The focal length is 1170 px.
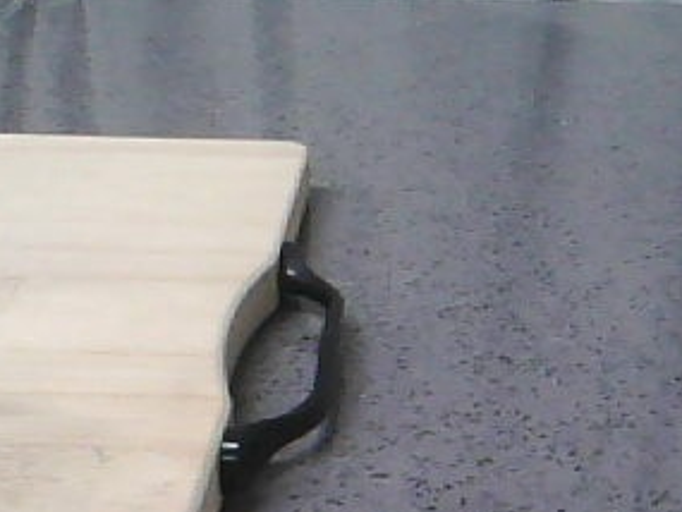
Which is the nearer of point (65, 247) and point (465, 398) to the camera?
point (465, 398)

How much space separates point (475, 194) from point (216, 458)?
207mm

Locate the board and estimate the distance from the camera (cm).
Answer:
(84, 462), 24.2 cm

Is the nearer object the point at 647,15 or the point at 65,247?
the point at 65,247

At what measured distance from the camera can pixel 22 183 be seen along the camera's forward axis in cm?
38.8

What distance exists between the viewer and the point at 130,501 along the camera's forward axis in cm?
23.0

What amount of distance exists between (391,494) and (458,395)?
46mm

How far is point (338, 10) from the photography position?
2.274ft

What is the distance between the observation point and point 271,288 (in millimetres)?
336

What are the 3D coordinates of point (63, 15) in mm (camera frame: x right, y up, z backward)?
(-159, 137, -682)

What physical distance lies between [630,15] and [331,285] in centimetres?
41.1

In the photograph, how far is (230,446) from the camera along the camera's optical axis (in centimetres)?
25.4

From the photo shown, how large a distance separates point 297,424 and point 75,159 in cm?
17.6

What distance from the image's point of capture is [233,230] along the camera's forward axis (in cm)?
35.2

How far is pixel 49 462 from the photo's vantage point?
0.24 metres

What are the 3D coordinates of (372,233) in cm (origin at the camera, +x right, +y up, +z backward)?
(1.1, 0.8, -39.7)

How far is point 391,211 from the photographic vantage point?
0.41 m

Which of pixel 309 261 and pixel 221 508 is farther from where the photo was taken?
pixel 309 261
